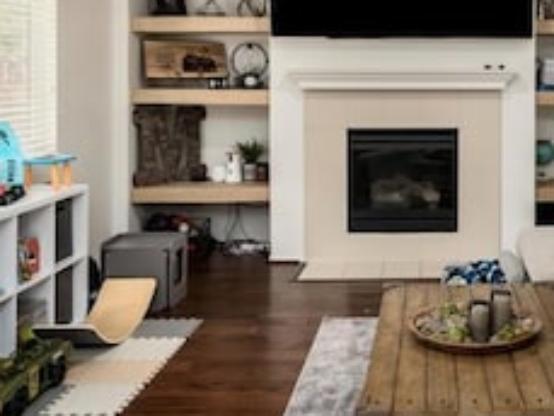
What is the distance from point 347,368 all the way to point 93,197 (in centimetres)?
252

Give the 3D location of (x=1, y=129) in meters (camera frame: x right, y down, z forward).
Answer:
(-1.20, -0.38, 3.90)

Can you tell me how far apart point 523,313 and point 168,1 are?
3.88 m

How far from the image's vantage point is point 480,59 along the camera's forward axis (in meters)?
5.27

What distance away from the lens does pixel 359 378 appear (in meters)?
3.47

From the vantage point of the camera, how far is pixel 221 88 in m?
5.88

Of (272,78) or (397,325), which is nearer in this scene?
(397,325)

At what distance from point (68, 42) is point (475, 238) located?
2924mm

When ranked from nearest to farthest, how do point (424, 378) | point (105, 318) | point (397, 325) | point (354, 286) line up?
point (424, 378), point (397, 325), point (105, 318), point (354, 286)

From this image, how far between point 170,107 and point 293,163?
1031 mm

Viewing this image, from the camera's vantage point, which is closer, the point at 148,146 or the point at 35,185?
the point at 35,185

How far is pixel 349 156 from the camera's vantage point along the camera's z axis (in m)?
5.58

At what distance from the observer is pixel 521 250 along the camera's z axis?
4.02 m

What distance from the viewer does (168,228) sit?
232 inches

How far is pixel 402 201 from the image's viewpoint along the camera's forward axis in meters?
5.60

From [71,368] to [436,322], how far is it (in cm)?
185

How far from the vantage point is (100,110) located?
5540 mm

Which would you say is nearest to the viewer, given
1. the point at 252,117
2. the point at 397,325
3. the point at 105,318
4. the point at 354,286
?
the point at 397,325

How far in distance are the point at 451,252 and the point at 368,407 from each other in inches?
137

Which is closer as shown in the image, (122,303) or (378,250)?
(122,303)

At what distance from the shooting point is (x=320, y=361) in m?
3.74

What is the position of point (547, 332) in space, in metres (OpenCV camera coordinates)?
(0.94, 0.44, 2.70)

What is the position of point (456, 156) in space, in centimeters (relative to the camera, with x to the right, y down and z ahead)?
(126, -36, 544)
